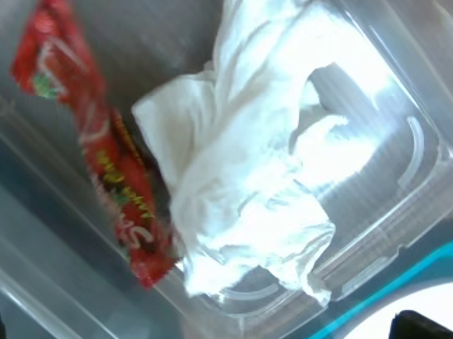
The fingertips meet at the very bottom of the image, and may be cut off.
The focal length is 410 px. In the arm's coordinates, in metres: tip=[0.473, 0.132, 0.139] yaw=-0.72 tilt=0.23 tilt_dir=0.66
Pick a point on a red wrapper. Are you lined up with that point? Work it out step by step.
Red wrapper: pixel (54, 69)
Where the gripper would land: (188, 212)
Offset right in the image ≈ -0.063 m
Offset up in the image ≈ 0.062 m
Image right, in the arm's axes = (cos(yaw), sin(yaw)) = (cos(-0.72), sin(-0.72)) = (0.752, -0.659)
Image up, in the arm's axes = (-sin(yaw), cos(yaw)) = (0.659, 0.752)
Move = offset right × image right + offset up × image up = -0.063 × (0.752, -0.659) + 0.062 × (0.659, 0.752) = (-0.007, 0.088) m
Goal = tip + move = (0.473, 0.132) + (-0.007, 0.088) = (0.466, 0.220) m
Length of the move = √((-0.007)² + 0.088²) = 0.088 m
Lined up (within 0.02 m)? 0.088 ≥ 0.02, so no
